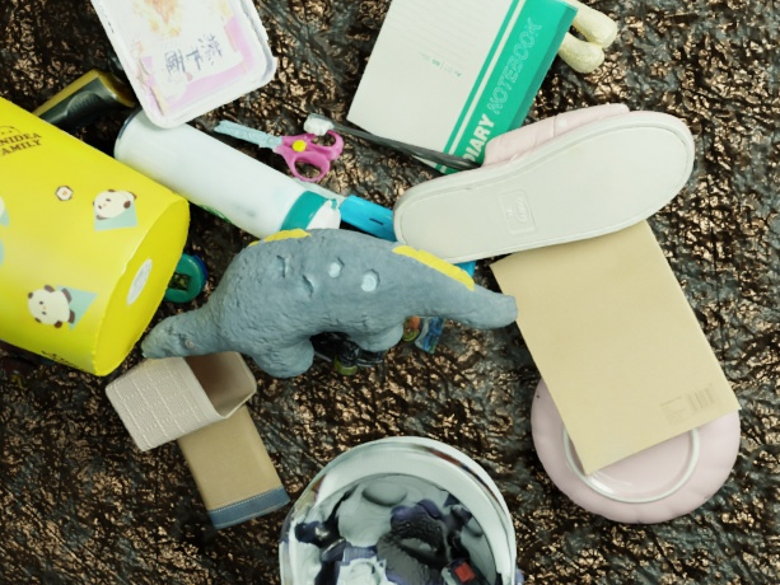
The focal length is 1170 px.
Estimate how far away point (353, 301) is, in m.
1.004
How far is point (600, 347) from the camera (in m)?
1.041
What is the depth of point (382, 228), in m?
1.104
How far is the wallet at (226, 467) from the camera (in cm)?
121.4
